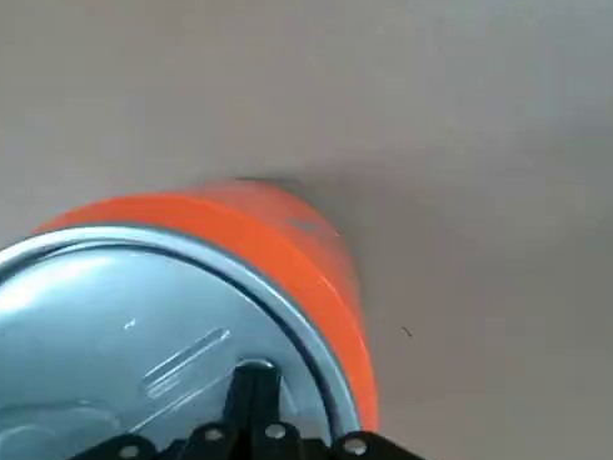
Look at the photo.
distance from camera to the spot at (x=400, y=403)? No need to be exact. about 37 centimetres
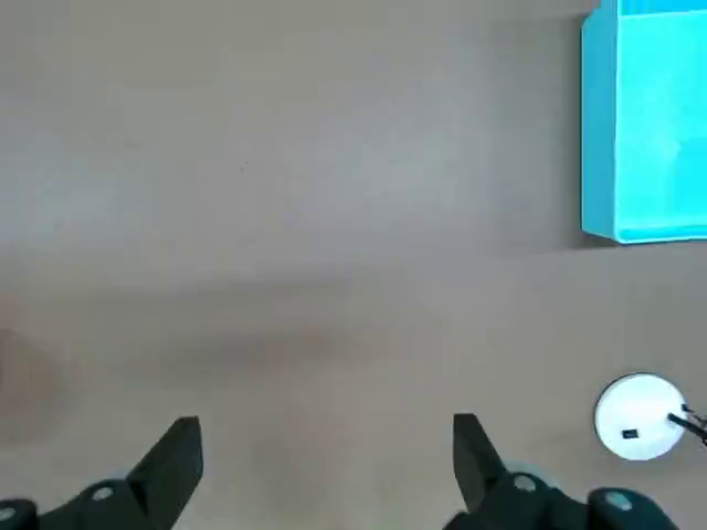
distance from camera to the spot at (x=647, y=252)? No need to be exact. about 63 centimetres
